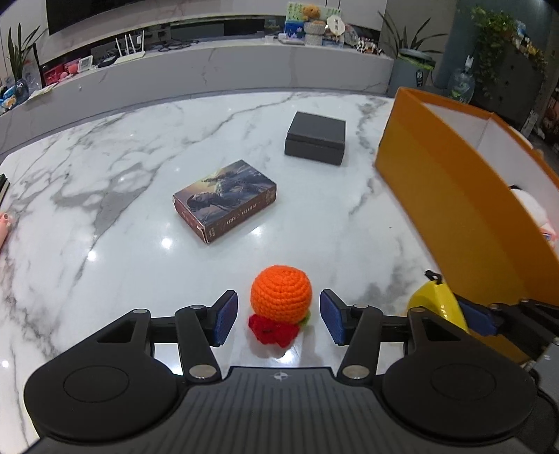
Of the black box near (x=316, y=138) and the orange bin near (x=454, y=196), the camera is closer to the orange bin.
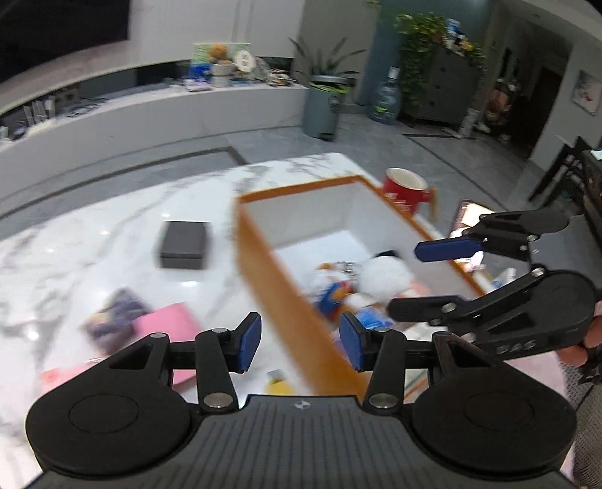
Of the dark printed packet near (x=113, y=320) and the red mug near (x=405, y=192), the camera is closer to the dark printed packet.
